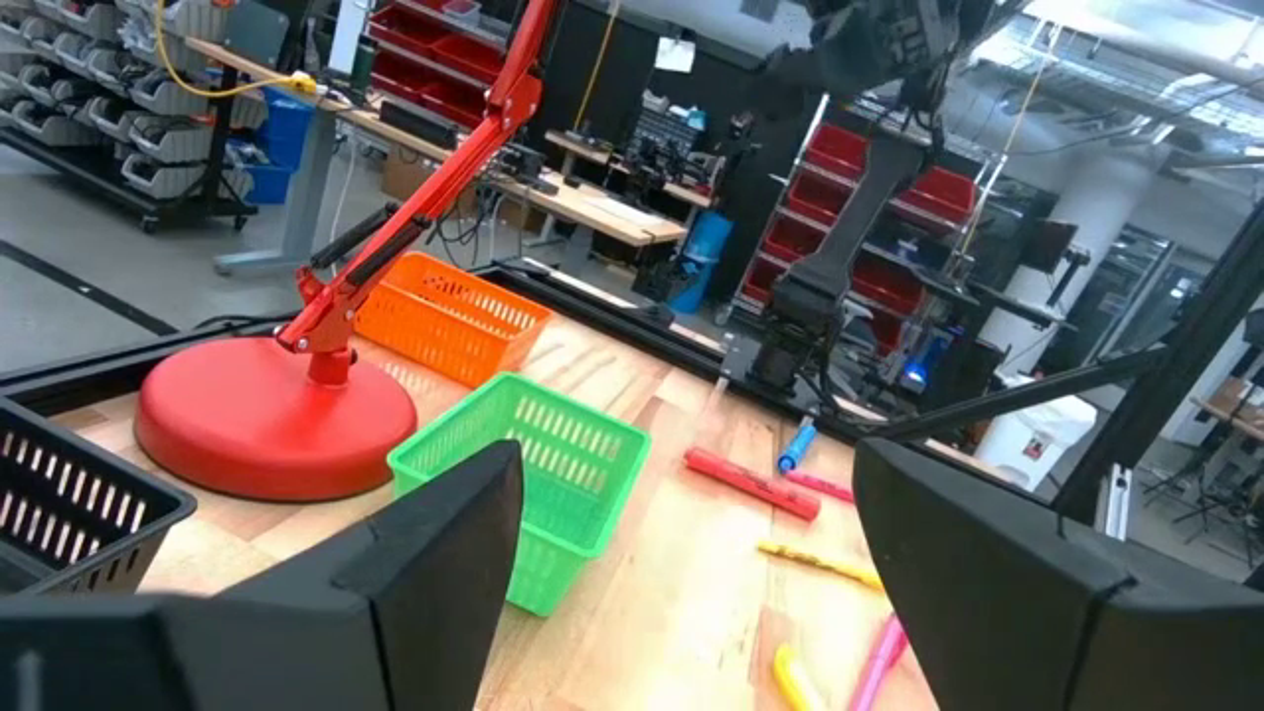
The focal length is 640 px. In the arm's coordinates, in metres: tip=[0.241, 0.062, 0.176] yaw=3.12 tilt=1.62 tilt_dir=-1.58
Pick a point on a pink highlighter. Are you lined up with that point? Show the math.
Pink highlighter: at (871, 680)
Going straight down, the gripper lands: below the picture
Offset right in the picture: about 0.211 m
Offset up in the picture: about 0.207 m
Picture right, in the arm's axes = (cos(yaw), sin(yaw)) = (cos(3.12), sin(3.12)) = (-1.000, 0.022)
Picture up, in the arm's axes = (-sin(yaw), cos(yaw)) = (-0.022, -1.000)
Move = offset right * picture right + offset up * picture up = 0.211 * (-1.000, 0.022) + 0.207 * (-0.022, -1.000) = (-0.216, -0.202) m
New position = tip + move = (0.241, 0.062) + (-0.216, -0.202) = (0.025, -0.140) m
Distance to move = sqrt((-0.216)^2 + (-0.202)^2) = 0.296 m
Lined up (within 0.02 m)? 0.296 >= 0.02, so no
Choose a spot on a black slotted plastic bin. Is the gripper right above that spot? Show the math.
Black slotted plastic bin: at (89, 512)
Going straight down, the gripper lands: below the picture
Offset right in the picture: about -0.180 m
Offset up in the picture: about 0.121 m
Picture right, in the arm's axes = (cos(yaw), sin(yaw)) = (cos(3.12), sin(3.12)) = (-1.000, 0.022)
Picture up, in the arm's axes = (-sin(yaw), cos(yaw)) = (-0.022, -1.000)
Move = offset right * picture right + offset up * picture up = -0.180 * (-1.000, 0.022) + 0.121 * (-0.022, -1.000) = (0.177, -0.125) m
New position = tip + move = (0.241, 0.062) + (0.177, -0.125) = (0.418, -0.063) m
Distance to move = sqrt(0.177^2 + (-0.125)^2) = 0.217 m
Lined up (within 0.02 m)? 0.217 >= 0.02, so no
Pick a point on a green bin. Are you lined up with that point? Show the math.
Green bin: at (585, 453)
Going straight down, the gripper lands: below the picture
Offset right in the picture: about 0.009 m
Offset up in the picture: about 0.303 m
Picture right, in the arm's axes = (cos(yaw), sin(yaw)) = (cos(3.12), sin(3.12)) = (-1.000, 0.022)
Picture up, in the arm's axes = (-sin(yaw), cos(yaw)) = (-0.022, -1.000)
Move = offset right * picture right + offset up * picture up = 0.009 * (-1.000, 0.022) + 0.303 * (-0.022, -1.000) = (-0.016, -0.303) m
New position = tip + move = (0.241, 0.062) + (-0.016, -0.303) = (0.225, -0.241) m
Distance to move = sqrt((-0.016)^2 + (-0.303)^2) = 0.303 m
Lined up (within 0.02 m)? 0.303 >= 0.02, so no
